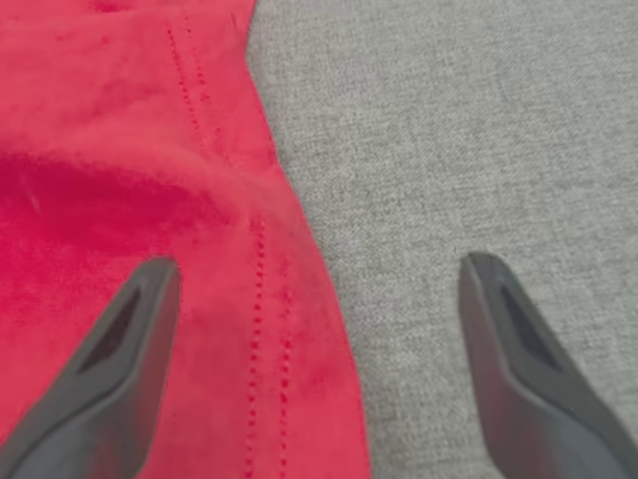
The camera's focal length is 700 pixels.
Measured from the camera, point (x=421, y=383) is 13.2 cm away.
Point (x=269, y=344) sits 12.0 cm from the camera.
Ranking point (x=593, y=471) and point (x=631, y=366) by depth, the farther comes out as point (x=631, y=366).
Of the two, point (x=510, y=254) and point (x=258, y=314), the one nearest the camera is point (x=258, y=314).
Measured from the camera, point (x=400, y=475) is 12.4 cm away.
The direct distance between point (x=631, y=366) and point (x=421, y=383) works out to 3.8 cm.
